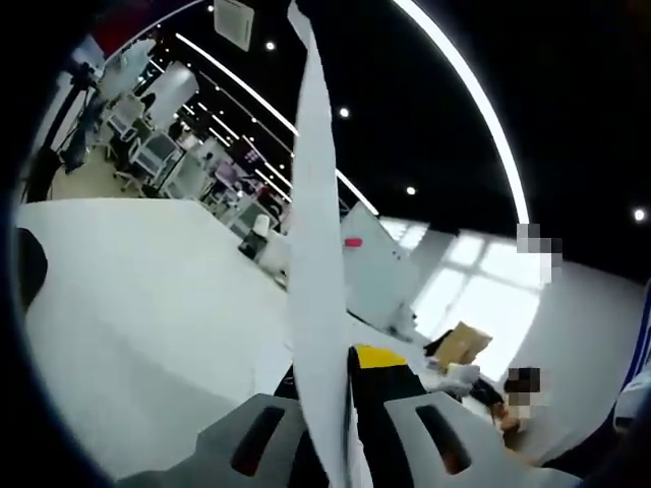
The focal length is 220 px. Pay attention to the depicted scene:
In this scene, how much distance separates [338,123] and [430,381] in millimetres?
3700

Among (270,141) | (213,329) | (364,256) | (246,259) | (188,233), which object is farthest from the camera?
(270,141)

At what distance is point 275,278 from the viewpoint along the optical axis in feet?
2.604

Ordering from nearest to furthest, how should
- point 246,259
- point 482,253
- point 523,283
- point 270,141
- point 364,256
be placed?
point 246,259 → point 364,256 → point 523,283 → point 482,253 → point 270,141

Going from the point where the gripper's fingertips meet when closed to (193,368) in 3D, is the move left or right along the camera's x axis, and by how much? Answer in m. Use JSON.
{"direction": "left", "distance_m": 0.141}

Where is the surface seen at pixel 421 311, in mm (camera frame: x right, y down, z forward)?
(1082, 928, 2785)

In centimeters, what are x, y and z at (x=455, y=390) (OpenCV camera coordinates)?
(21.4, 28.1, 30.4)

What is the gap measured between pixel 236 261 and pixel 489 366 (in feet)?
8.227

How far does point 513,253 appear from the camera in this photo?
2.249 metres

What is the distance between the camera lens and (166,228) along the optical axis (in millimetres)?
345

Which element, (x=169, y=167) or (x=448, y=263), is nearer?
(x=169, y=167)

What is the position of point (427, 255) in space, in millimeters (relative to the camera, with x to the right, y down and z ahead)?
(1377, 169, 3377)

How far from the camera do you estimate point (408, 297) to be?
5.538 ft

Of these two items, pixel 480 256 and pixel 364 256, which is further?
pixel 480 256

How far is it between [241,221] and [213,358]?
2.356m

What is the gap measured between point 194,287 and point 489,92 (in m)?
2.371

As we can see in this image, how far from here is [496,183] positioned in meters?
2.283

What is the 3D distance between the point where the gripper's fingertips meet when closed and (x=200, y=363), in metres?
0.160

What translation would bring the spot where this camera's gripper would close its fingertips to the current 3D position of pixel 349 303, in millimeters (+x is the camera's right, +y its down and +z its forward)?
(35, 336, 1274)

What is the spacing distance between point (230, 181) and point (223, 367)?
308.9 centimetres

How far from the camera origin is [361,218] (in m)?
1.319

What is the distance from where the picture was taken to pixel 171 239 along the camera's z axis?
32.9cm

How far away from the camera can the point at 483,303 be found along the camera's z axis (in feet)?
7.197

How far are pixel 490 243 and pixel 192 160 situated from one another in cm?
390.5

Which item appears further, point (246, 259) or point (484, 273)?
point (484, 273)

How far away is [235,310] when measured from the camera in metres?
0.324

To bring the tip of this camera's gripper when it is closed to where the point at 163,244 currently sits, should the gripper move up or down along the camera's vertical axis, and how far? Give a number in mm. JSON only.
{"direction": "up", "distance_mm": 52}
